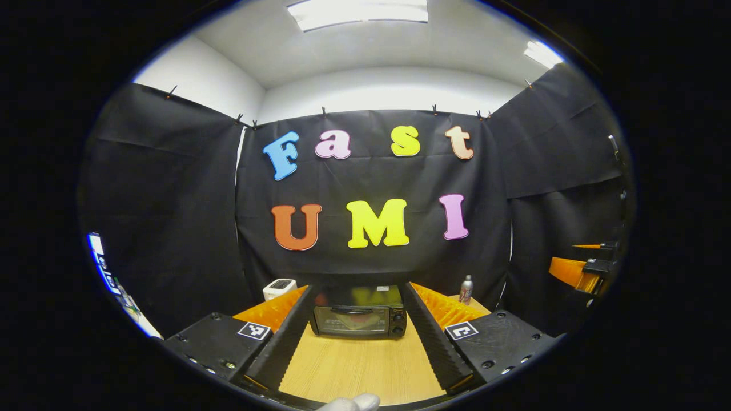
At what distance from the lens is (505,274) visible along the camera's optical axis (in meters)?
0.830

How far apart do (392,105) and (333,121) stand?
454 mm

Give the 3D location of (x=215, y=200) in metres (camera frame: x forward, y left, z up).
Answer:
(0.756, 0.825, 0.066)

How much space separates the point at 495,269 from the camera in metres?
0.851

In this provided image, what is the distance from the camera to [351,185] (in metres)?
1.024

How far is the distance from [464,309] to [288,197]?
41.83 inches

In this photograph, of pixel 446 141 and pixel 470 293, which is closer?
pixel 470 293

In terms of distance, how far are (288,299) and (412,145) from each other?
1125 mm

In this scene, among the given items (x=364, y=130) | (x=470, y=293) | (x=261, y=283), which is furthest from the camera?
(x=364, y=130)

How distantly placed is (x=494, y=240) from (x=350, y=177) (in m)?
0.965

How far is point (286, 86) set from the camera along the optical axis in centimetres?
137.1

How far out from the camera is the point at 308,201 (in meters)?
1.006

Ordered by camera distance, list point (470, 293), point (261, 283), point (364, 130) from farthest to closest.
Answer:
point (364, 130), point (261, 283), point (470, 293)

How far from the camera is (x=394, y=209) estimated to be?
987 mm

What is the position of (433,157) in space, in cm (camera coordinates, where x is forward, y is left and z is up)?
(100.2, -41.5, 36.2)

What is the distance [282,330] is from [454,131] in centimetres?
132.4

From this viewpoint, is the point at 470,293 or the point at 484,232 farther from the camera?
the point at 484,232

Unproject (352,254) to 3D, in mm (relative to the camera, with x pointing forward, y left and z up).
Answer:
(943, 65, -264)

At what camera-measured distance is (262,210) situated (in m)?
0.969

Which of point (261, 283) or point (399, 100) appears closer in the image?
point (261, 283)

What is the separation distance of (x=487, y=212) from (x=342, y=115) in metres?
1.180

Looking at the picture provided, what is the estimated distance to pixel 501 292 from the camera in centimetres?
81.7

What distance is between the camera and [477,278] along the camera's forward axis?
2.842 ft
